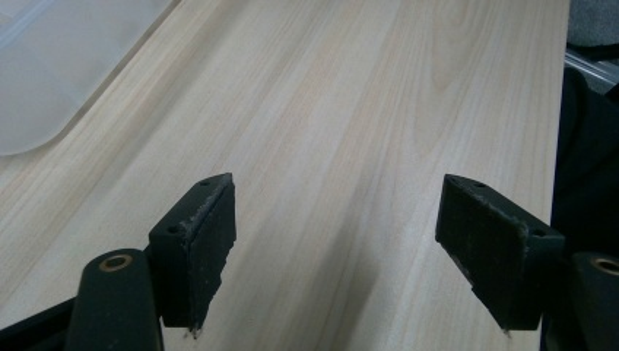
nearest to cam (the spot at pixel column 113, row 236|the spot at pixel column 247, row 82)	The spot at pixel column 113, row 236
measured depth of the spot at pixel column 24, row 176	12 cm
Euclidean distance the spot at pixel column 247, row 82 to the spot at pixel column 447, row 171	11 cm
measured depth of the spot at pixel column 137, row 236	12 cm
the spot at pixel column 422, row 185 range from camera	15 cm
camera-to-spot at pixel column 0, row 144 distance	12 cm
